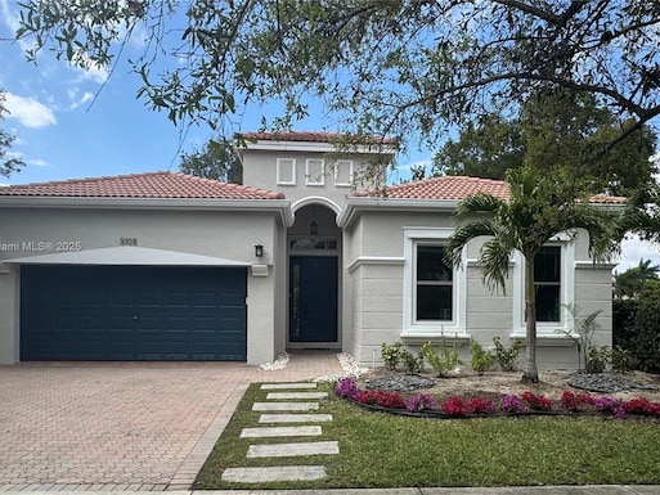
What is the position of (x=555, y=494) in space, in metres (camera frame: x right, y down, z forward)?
(1.96, 2.15, 4.91)

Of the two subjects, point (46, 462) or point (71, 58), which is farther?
point (46, 462)

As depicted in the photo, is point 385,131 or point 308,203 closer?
point 385,131

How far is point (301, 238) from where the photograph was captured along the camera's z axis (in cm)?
1639

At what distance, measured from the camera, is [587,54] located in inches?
260

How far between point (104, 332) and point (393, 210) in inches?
279

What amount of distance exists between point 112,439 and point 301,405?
2794mm

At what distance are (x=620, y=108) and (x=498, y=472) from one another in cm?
409

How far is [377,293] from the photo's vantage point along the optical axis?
1196 centimetres

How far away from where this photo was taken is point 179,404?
8.64 m

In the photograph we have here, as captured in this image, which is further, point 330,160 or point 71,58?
point 330,160

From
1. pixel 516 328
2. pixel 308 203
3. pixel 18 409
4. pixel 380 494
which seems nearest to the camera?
pixel 380 494

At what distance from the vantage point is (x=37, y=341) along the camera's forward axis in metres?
12.8

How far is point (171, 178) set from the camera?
583 inches

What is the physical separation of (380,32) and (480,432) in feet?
15.7

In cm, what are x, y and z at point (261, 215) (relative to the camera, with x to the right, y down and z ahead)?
(-155, -73, 1281)

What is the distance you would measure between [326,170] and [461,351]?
17.7 feet

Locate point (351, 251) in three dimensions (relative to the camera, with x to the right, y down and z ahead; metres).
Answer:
(0.55, 0.10, 14.24)

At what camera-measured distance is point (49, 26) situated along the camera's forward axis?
154 inches

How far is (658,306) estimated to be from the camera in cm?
1146

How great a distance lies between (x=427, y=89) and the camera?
6.59 meters

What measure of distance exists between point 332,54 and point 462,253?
7197 millimetres

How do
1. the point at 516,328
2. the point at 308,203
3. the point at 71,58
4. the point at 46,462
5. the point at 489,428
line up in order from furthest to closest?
the point at 308,203, the point at 516,328, the point at 489,428, the point at 46,462, the point at 71,58
